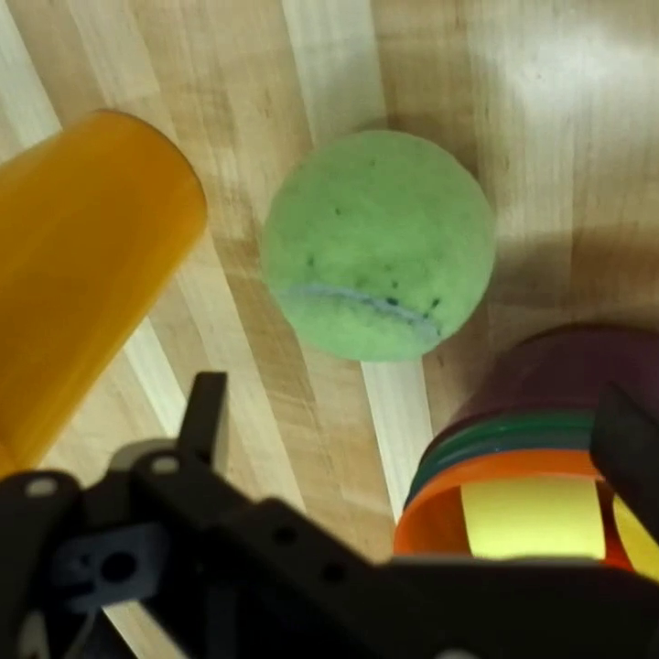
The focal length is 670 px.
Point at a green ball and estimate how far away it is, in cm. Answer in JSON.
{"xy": [378, 232], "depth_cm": 15.9}
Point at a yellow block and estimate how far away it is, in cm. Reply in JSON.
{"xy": [533, 515], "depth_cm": 18.8}
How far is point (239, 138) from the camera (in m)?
0.226
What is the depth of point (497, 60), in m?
0.176
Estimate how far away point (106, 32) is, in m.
0.221
